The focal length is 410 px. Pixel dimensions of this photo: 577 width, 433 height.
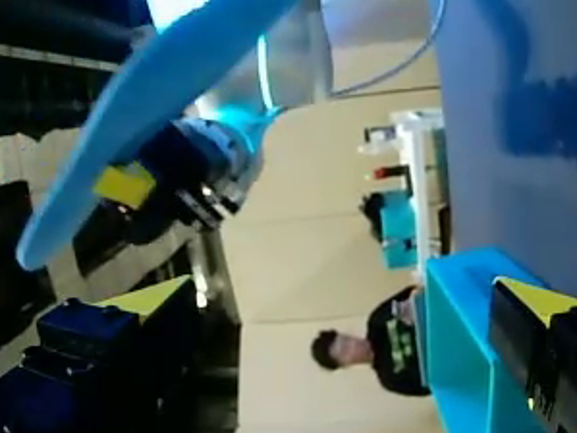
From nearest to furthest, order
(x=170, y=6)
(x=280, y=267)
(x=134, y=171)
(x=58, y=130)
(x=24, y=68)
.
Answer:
(x=134, y=171) < (x=170, y=6) < (x=280, y=267) < (x=24, y=68) < (x=58, y=130)

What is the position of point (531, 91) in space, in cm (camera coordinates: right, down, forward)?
(32.8, -15.8, 46.2)

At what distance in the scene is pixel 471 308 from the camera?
50.4cm

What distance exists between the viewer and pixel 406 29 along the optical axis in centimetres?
197.6

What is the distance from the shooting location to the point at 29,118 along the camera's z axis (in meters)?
3.66

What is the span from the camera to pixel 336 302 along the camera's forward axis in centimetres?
288.4

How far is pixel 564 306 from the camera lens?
76 millimetres

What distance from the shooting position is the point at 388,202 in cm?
200.3

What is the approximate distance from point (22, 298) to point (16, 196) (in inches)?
41.17

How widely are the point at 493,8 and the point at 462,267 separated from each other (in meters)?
0.44

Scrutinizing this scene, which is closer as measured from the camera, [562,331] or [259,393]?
[562,331]

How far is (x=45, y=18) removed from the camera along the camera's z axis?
11.782 ft

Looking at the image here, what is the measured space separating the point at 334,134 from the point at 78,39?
3.68 metres

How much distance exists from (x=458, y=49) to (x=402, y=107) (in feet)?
5.07

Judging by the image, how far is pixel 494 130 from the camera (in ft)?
2.06

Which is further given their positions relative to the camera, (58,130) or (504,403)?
(58,130)

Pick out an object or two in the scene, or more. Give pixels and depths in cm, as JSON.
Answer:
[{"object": "insole", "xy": [166, 111], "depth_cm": 22.0}]

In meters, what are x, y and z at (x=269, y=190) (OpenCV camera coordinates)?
(-0.121, -0.160, 2.555)
